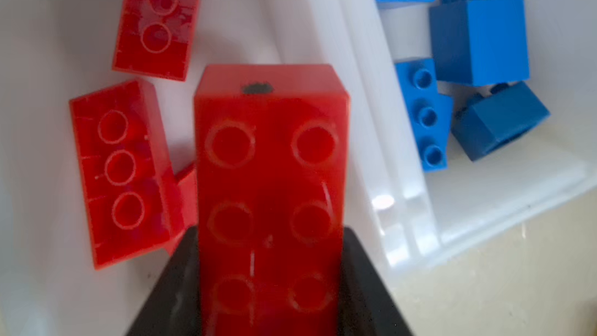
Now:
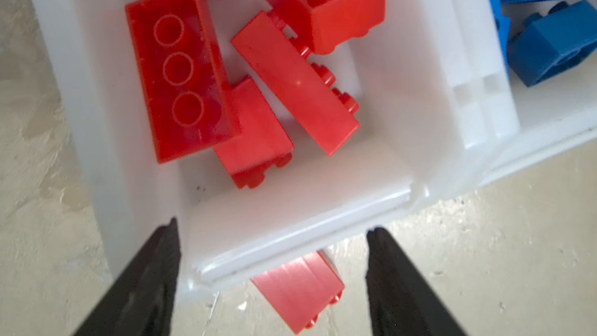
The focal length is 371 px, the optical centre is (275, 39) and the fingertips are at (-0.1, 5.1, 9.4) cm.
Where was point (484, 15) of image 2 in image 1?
[406, 139]
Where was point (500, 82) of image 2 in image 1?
[423, 202]
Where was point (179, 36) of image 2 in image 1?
[123, 133]
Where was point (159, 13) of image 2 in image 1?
[104, 109]
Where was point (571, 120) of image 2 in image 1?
[508, 205]
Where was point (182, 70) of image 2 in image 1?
[125, 170]
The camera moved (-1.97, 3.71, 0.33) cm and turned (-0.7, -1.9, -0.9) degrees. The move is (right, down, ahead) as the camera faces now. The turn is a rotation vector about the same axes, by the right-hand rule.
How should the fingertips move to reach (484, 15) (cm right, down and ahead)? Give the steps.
In image 1: (406, 139)
Lens distortion: small
Corrected for the turn = (406, 139) rotated by (0.7, 1.9, 0.9) degrees = (418, 138)
Shift in y = 138 - 15 = 123 px
Pixels from centre = 138 - 39 = 99 px
Depth = (focal length * move down - pixels from centre * move ahead) / shift = (371 * 3.71 - 99 * 0.33) / 123 = (1376.41 - 32.67) / 123 = 1343.74 / 123 = 10.9 cm
Right of the camera = (x - centre x) * depth / focal length = (484 - 275) * 10.9 / 371 = 6.1 cm
Down from the camera = (y - centre y) * depth / focal length = (15 - 39) * 10.9 / 371 = -0.7 cm
Offset = (right, down, depth) - fingertips = (6.1, -0.7, 10.9) - (-0.1, 5.1, 9.4) = (6.2, -5.8, 1.5) cm
Is that point where the fingertips would close? no
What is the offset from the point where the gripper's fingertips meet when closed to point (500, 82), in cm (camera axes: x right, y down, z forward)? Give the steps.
In image 1: (423, 202)
Lens distortion: small
Corrected for the turn = (423, 202) rotated by (0.7, 1.9, 0.9) degrees = (434, 201)
Shift in y = 201 - 82 = 119 px
Pixels from centre = 201 - 39 = 162 px
Depth = (focal length * move down - pixels from centre * move ahead) / shift = (371 * 3.71 - 162 * 0.33) / 119 = (1376.41 - 53.46) / 119 = 1322.95 / 119 = 11.1 cm
Right of the camera = (x - centre x) * depth / focal length = (500 - 275) * 11.1 / 371 = 6.7 cm
Down from the camera = (y - centre y) * depth / focal length = (82 - 39) * 11.1 / 371 = 1.3 cm
Offset = (right, down, depth) - fingertips = (6.7, 1.3, 11.1) - (-0.1, 5.1, 9.4) = (6.8, -3.8, 1.7) cm
Is that point where the fingertips would close? no
